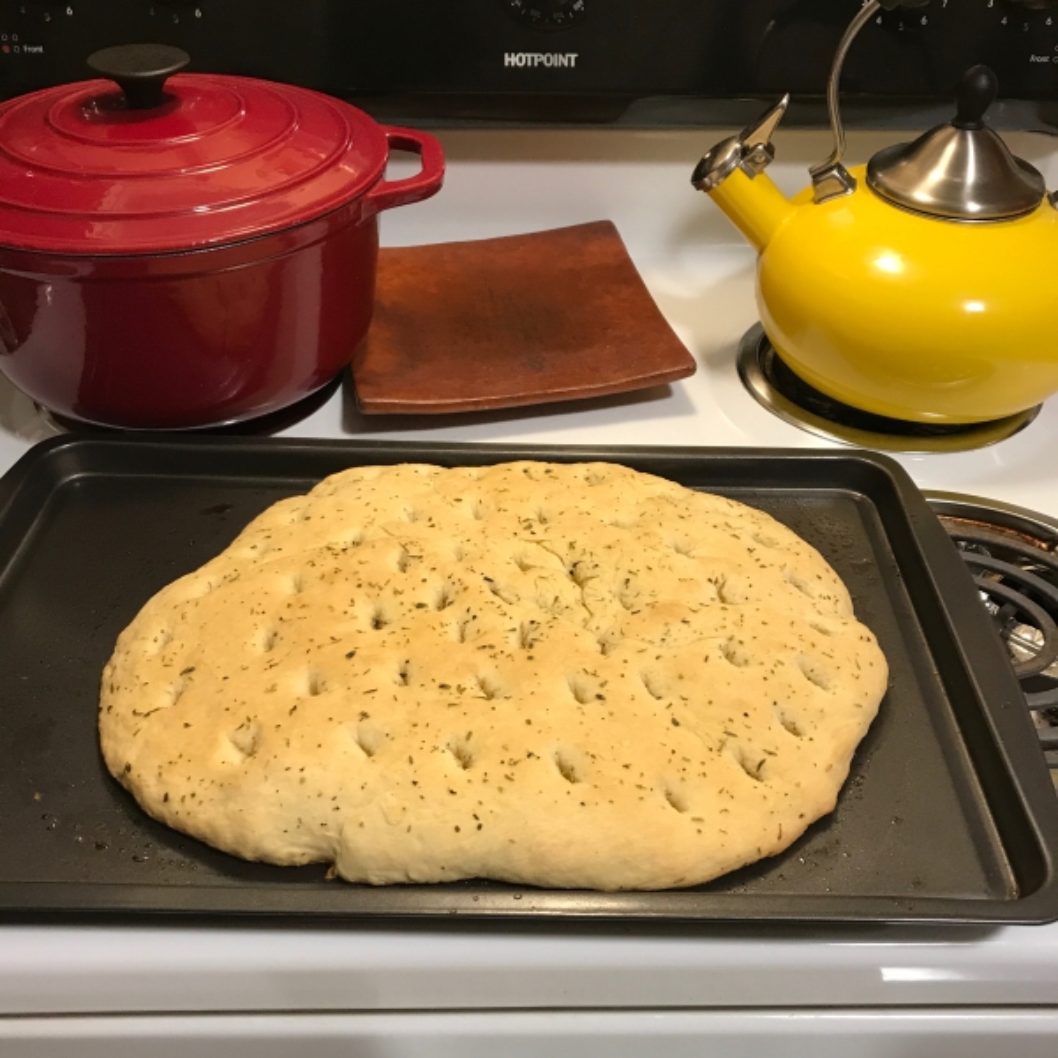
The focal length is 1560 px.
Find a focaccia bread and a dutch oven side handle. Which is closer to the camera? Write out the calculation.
Focaccia bread: at (498, 679), depth ≈ 72.4 cm
Dutch oven side handle: at (409, 184), depth ≈ 86.5 cm
Compare the depths: 72.4 < 86.5
Closer: focaccia bread
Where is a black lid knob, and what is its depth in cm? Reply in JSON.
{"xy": [140, 71], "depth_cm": 80.2}
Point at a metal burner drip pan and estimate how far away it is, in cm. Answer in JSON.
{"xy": [852, 418], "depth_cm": 93.8}
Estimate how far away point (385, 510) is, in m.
0.82
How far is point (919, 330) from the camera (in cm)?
85.8
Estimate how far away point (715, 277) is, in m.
1.07
